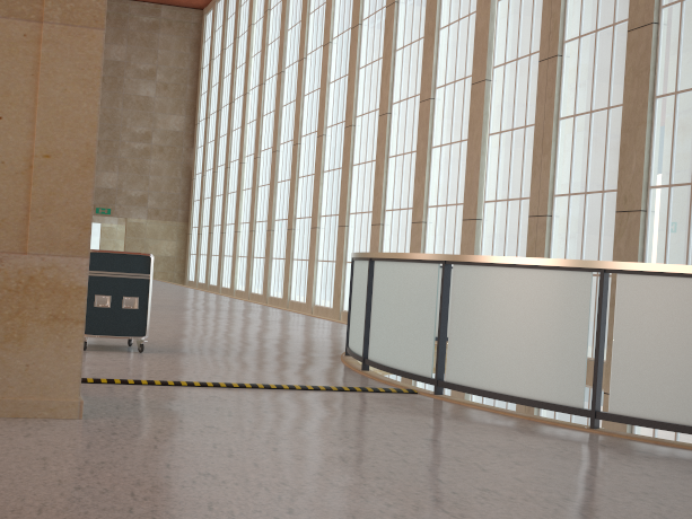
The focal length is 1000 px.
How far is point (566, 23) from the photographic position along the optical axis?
22.1 metres

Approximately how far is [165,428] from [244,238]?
134 feet

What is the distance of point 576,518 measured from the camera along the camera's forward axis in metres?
6.59

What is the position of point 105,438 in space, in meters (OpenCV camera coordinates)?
(-1.96, 1.46, 8.04)

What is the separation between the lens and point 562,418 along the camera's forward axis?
69.6 feet

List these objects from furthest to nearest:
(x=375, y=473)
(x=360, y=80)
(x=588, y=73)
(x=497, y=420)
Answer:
(x=360, y=80) → (x=588, y=73) → (x=497, y=420) → (x=375, y=473)

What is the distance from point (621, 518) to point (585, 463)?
1961 millimetres

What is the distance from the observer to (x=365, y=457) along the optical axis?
8100 millimetres

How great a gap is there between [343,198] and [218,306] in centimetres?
621

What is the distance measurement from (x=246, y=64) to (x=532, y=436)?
4285 cm

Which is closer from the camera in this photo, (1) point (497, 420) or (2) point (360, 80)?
(1) point (497, 420)

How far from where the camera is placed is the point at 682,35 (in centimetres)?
1837

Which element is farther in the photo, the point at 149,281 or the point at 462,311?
the point at 149,281

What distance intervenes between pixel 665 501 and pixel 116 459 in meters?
3.98

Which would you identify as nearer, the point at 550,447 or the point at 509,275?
the point at 550,447

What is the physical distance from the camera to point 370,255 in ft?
48.0

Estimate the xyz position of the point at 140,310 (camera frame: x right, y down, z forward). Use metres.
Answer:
(-3.15, 0.79, 15.13)

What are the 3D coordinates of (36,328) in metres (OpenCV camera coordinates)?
(-2.75, 0.62, 8.74)

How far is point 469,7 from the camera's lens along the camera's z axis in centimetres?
2678

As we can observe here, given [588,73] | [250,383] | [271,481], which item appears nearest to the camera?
[271,481]

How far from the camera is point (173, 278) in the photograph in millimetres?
63036

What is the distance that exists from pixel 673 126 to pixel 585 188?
9.42 feet

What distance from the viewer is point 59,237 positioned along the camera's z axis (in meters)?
8.79
